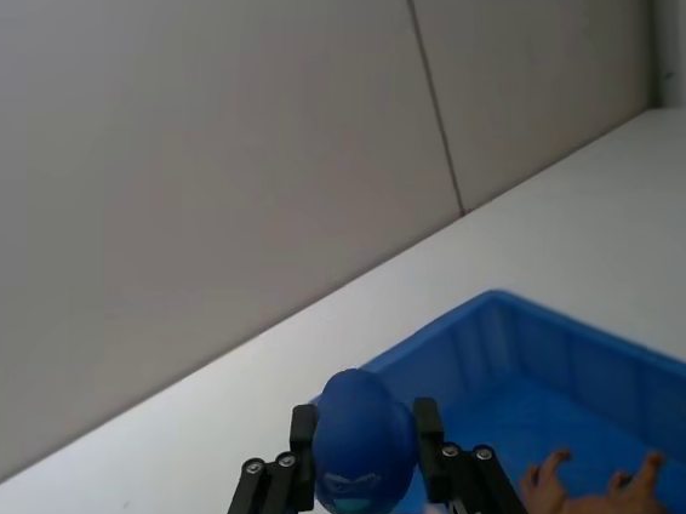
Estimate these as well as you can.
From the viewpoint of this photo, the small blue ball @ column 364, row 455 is 157 millimetres away.
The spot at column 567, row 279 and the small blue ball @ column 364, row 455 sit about 369 millimetres from each other.
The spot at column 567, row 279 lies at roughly 458 millimetres from the camera.
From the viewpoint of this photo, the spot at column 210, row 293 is 522 millimetres away.
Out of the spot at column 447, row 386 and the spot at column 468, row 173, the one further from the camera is the spot at column 468, row 173.
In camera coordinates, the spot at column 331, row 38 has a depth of 524 millimetres.
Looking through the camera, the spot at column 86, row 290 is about 459 millimetres away.
